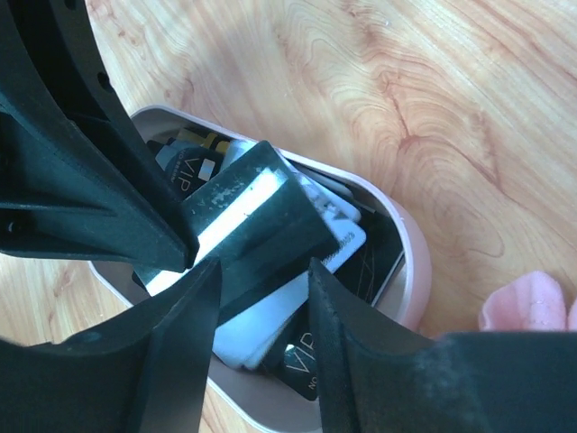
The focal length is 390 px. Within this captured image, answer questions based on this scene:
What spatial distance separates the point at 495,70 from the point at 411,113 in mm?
36

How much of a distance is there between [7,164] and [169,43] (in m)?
0.175

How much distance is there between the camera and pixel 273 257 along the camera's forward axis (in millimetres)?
160

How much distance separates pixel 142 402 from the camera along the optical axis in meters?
0.062

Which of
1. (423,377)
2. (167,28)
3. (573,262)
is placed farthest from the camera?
(167,28)

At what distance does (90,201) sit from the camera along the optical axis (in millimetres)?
148

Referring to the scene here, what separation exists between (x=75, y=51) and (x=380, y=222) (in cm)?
13.7

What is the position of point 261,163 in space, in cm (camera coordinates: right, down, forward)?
(-1.1, -2.1, 15.7)

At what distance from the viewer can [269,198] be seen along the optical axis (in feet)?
0.514

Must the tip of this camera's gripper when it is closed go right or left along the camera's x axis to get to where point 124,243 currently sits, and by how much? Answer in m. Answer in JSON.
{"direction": "left", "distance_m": 0.057}

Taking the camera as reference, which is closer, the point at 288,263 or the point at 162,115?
the point at 288,263

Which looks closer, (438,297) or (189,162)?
(438,297)

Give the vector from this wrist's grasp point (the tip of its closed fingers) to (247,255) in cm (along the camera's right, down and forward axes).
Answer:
(-0.6, -0.2, 1.1)

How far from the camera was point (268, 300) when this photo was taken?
0.534ft

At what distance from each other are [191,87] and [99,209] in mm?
141

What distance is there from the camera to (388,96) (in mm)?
184

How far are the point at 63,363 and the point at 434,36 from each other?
0.622ft

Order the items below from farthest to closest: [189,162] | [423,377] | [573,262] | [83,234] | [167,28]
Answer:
[167,28] → [189,162] → [83,234] → [573,262] → [423,377]

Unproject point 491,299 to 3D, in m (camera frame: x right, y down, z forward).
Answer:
(0.073, 0.030, 0.142)

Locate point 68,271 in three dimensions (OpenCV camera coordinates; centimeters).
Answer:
(-17.6, 4.4, 30.5)

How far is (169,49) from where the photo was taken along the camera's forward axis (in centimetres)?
28.0

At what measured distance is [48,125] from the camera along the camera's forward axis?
130 mm

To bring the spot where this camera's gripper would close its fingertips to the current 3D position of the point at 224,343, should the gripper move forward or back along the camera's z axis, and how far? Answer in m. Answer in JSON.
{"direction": "forward", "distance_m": 0.020}

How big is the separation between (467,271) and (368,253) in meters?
0.040

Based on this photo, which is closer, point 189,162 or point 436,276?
point 436,276

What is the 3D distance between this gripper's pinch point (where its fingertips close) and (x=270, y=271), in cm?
1.3

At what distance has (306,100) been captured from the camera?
0.209 m
